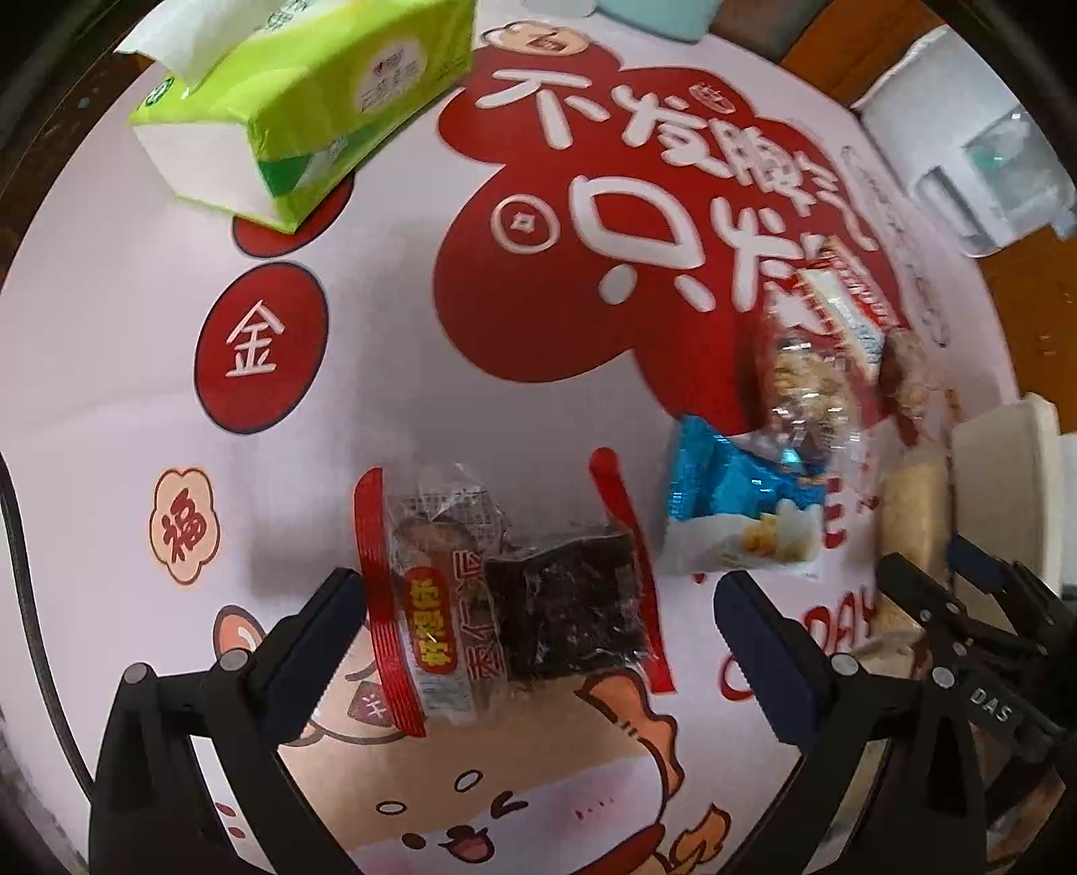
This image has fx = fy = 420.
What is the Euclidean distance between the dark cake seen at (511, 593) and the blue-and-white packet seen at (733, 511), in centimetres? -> 7.3cm
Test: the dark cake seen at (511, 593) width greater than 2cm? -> yes
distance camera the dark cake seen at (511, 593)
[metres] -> 0.101m
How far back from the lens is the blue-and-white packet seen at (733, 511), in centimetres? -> 11.9cm
